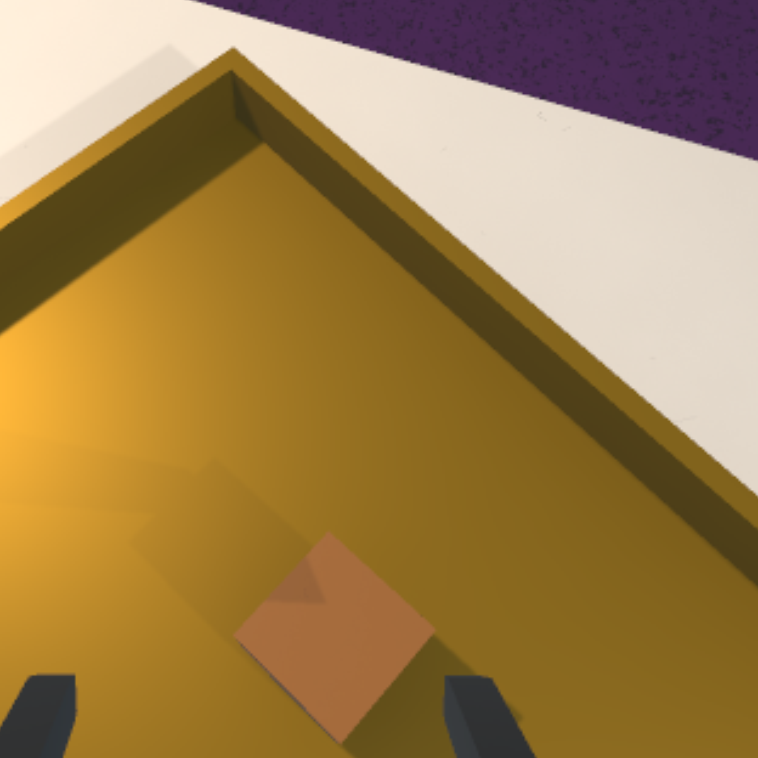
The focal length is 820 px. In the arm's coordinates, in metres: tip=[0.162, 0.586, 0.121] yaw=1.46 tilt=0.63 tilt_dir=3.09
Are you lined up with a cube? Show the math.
Cube: at (334, 637)
Spot straight below the gripper: (271, 702)
Error right in the picture ≈ 0.012 m
Error up in the picture ≈ 0.009 m
Picture right, in the arm's axes = (cos(yaw), sin(yaw)) = (cos(1.46), sin(1.46)) = (0.111, 0.994)
Picture up, in the arm's axes = (-sin(yaw), cos(yaw)) = (-0.994, 0.111)
Move = error right * picture right + error up * picture up = 0.012 * (0.111, 0.994) + 0.009 * (-0.994, 0.111) = (-0.008, 0.013) m
New position = tip + move = (0.162, 0.586) + (-0.008, 0.013) = (0.154, 0.599) m
Length of the move = sqrt((-0.008)^2 + 0.013^2) = 0.015 m
Lined up (within 0.02 m)? 0.015 < 0.02, so yes
